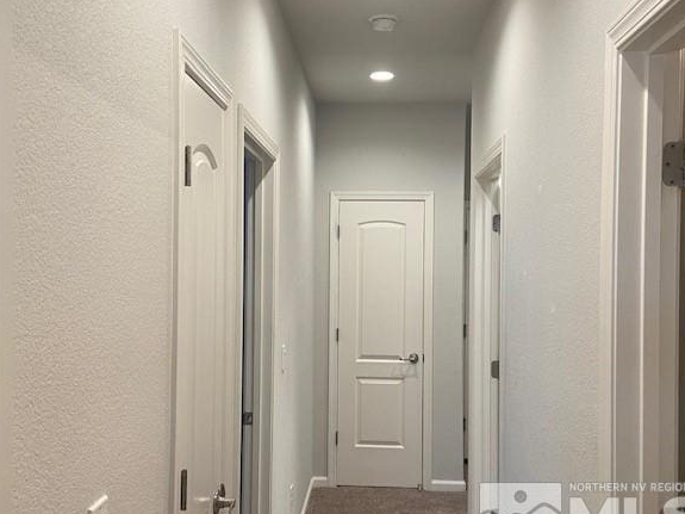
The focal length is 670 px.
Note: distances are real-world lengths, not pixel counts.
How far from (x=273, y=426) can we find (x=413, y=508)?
202cm

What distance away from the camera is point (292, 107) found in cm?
357

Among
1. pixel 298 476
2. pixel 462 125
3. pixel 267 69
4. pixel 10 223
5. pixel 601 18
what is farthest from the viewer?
pixel 462 125

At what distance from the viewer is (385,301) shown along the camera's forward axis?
490 cm

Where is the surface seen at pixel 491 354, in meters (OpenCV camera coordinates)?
(0.73, 0.48, 3.26)

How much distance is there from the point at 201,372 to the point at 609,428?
986mm

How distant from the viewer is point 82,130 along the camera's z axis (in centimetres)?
99

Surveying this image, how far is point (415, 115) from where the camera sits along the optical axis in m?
4.89

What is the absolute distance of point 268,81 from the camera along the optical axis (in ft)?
9.08

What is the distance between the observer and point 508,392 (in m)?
2.59

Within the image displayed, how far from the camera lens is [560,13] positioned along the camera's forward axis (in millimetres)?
1889

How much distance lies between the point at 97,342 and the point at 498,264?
2520mm

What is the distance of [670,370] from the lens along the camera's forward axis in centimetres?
137

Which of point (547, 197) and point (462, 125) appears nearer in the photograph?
point (547, 197)

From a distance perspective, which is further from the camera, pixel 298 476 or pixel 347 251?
pixel 347 251

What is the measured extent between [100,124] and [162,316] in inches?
17.8

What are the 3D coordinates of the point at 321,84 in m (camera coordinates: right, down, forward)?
(-0.14, -1.13, 4.36)

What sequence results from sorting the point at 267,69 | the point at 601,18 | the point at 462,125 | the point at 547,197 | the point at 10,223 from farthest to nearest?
the point at 462,125 > the point at 267,69 > the point at 547,197 > the point at 601,18 > the point at 10,223

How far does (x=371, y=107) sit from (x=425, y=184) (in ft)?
2.26

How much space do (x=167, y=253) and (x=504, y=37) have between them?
1.89 m

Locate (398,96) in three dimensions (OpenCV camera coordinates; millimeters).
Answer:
(390, -1122, 4660)

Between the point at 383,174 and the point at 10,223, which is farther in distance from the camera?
the point at 383,174

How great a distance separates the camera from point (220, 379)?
1969 mm
